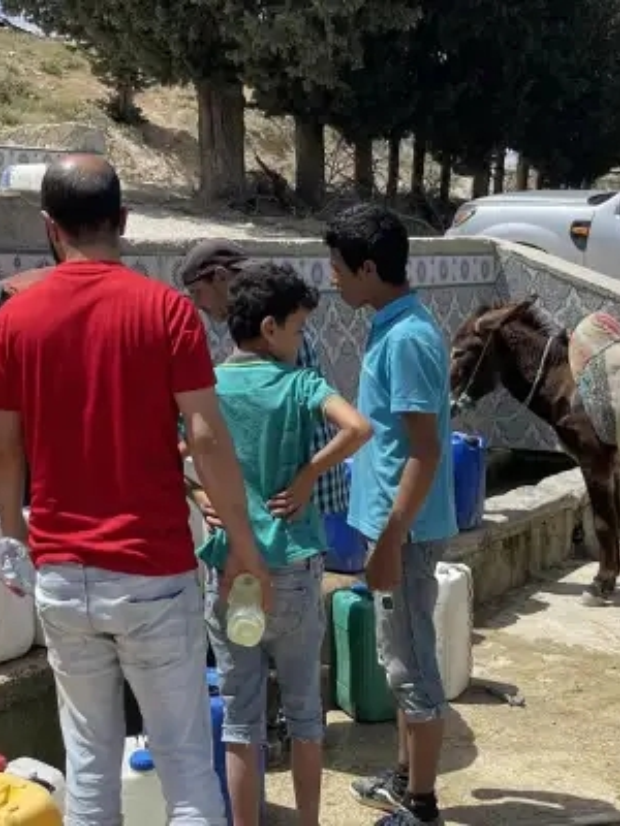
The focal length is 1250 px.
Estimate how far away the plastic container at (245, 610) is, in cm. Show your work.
Edge pixels: (245, 573), (245, 647)
Physical size ≈ 16.2 cm
Apparent size = 647 − 573 = 74 px
Depth = focal length × physical size / apparent size = 1250 × 16.2 / 74 = 273.6 cm
